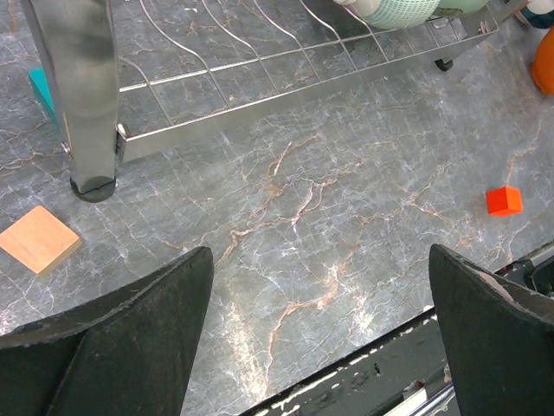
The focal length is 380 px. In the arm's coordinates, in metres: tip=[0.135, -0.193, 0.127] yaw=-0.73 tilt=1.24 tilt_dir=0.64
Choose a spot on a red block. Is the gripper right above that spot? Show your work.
Red block: pixel (503, 197)
Spot straight below the gripper: (229, 284)
Offset right in the image ≈ 0.281 m
Offset up in the image ≈ 0.103 m
Image right, in the arm's axes = (cos(yaw), sin(yaw)) = (cos(-0.73), sin(-0.73)) = (0.745, -0.667)
Image up, in the arm's axes = (-sin(yaw), cos(yaw)) = (0.667, 0.745)
Move = offset right * image right + offset up * image up = 0.281 * (0.745, -0.667) + 0.103 * (0.667, 0.745) = (0.278, -0.111) m
New position = tip + move = (0.135, -0.193) + (0.278, -0.111) = (0.413, -0.304) m
Distance to move = sqrt(0.278^2 + (-0.111)^2) = 0.299 m
Lined up (within 0.02 m)? 0.299 >= 0.02, so no
